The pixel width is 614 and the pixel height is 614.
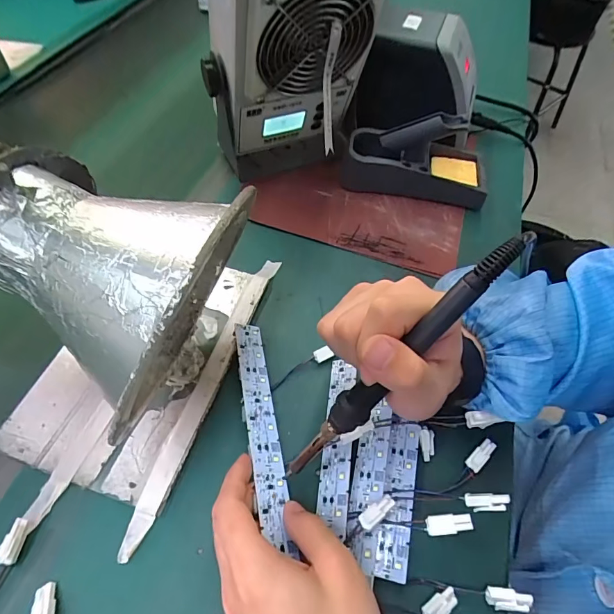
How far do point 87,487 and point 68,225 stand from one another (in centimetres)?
18.9

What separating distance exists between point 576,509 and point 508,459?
3.62 inches

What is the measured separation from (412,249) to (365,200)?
3.42 inches

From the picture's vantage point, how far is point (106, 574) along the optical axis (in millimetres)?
260

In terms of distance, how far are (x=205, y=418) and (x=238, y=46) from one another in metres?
0.339

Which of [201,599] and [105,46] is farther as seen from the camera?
[105,46]

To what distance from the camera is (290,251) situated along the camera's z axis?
0.430 m

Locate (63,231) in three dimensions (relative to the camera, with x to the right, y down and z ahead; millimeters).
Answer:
(-128, -40, 213)

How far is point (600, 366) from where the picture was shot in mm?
326

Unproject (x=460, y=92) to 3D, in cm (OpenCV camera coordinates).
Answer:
(19.6, -27.3, 51.4)

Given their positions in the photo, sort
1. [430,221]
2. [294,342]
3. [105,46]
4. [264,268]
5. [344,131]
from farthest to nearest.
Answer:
[105,46] → [344,131] → [430,221] → [264,268] → [294,342]

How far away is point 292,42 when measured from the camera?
1.191 ft

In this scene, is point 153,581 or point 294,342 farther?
point 294,342

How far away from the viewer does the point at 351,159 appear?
0.464 metres

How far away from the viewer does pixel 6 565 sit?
259 millimetres

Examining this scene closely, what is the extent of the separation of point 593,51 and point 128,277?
9.131ft

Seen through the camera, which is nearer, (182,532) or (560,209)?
(182,532)

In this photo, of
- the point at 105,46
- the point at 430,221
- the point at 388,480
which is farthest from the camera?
the point at 105,46

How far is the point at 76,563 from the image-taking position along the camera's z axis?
0.261 meters

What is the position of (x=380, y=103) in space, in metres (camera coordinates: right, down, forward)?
(0.095, -0.263, 0.521)

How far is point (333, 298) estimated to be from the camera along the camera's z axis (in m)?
0.395

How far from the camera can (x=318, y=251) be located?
1.421 ft

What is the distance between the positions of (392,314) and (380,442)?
0.457 feet
